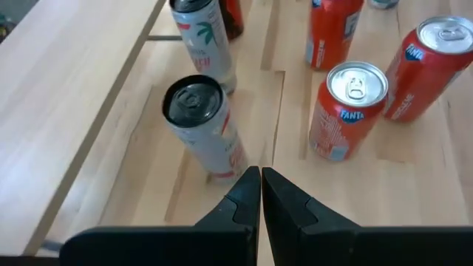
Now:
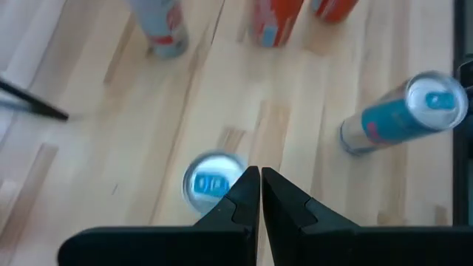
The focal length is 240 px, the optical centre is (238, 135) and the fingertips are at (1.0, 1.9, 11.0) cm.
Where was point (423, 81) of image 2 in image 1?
out of view
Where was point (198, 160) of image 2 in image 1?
out of view
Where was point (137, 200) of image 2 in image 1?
out of view
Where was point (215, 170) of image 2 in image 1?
out of view
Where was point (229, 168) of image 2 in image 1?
out of view
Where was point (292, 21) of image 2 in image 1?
[364, 139]
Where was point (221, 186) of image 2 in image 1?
out of view
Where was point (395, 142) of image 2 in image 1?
out of view
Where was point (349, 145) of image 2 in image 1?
out of view
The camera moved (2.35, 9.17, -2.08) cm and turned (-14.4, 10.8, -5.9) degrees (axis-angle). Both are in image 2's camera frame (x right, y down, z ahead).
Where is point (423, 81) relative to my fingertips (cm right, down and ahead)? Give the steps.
Same point in image 1: out of view, so can't triangulate
Depth: about 20.5 cm
Right of the camera: about 16.0 cm
Down from the camera: about -4.6 cm
Offset = (right, down, depth) - fingertips = (16.0, -4.6, 20.5) - (1.0, 1.9, 11.0) = (15.0, -6.5, 9.5) cm
Between the fingers? no
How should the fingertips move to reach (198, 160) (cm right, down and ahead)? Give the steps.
Same point in image 1: out of view, so can't triangulate
Depth: about 18.1 cm
Right of the camera = (x - centre x) * depth / focal length = (198 - 238) * 18.1 / 240 = -3.0 cm
Down from the camera = (y - centre y) * depth / focal length = (160 - 135) * 18.1 / 240 = 1.9 cm
Offset = (right, down, depth) - fingertips = (-3.0, 1.9, 18.1) - (1.0, 1.9, 11.0) = (-4.0, 0.0, 7.1) cm
Between the fingers? no
